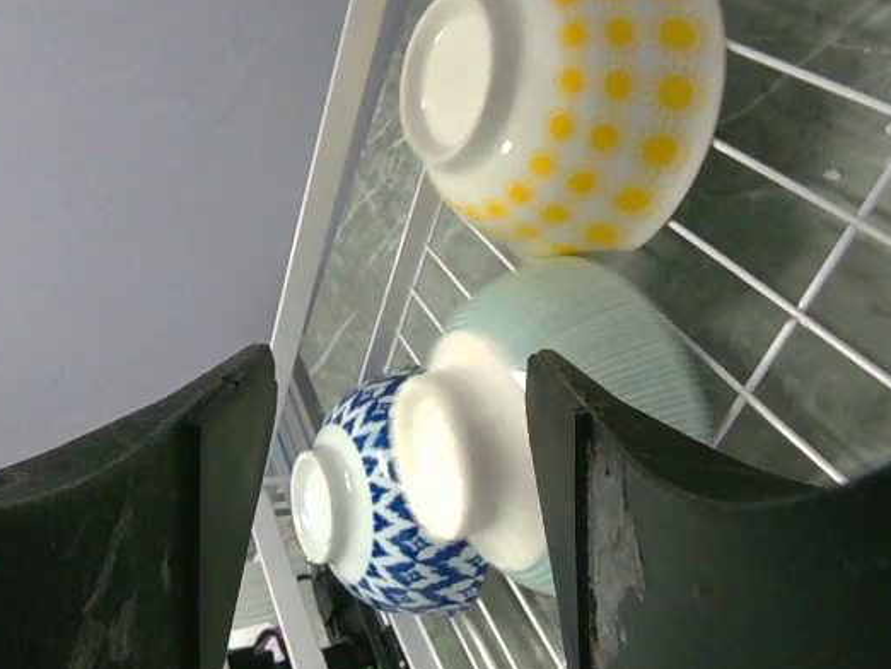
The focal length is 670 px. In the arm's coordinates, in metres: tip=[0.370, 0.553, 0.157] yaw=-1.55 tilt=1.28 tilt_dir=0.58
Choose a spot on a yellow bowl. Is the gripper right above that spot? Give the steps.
Yellow bowl: pixel (562, 74)
Spot straight below the gripper: (641, 349)
Gap right in the picture ≈ -0.005 m
Gap up in the picture ≈ 0.075 m
Picture right, in the arm's axes = (cos(yaw), sin(yaw)) = (cos(-1.55), sin(-1.55)) = (0.021, -1.000)
Picture up, in the arm's axes = (-sin(yaw), cos(yaw)) = (1.000, 0.021)
Move = gap right × picture right + gap up × picture up = -0.005 × (0.021, -1.000) + 0.075 × (1.000, 0.021) = (0.075, 0.007) m
Target = tip + move = (0.370, 0.553) + (0.075, 0.007) = (0.445, 0.560) m
Distance to move = √(0.075² + 0.007²) = 0.075 m
Lined up (within 0.02 m)? 0.075 ≥ 0.02, so no
